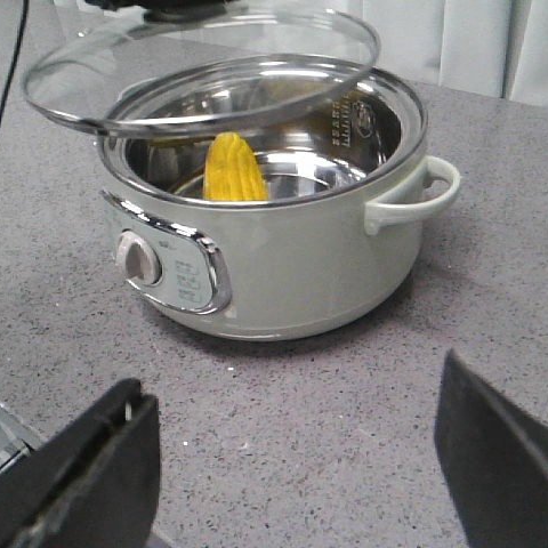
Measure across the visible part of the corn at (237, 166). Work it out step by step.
Actual size ≈ 4.2 cm
Edge pixels: (206, 166), (258, 166)
Size in pixels = 258 - 206 = 52 px
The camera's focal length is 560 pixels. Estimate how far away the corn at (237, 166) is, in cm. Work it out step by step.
Distance from the camera = focal length × actual size / size in pixels = 560 × 4.2 / 52 = 45.2 cm
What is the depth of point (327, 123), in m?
0.495
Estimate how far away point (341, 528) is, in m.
0.314
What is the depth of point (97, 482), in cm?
8.6
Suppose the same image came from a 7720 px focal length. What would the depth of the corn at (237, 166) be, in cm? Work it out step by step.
Distance from the camera = focal length × actual size / size in pixels = 7720 × 4.2 / 52 = 623.5 cm
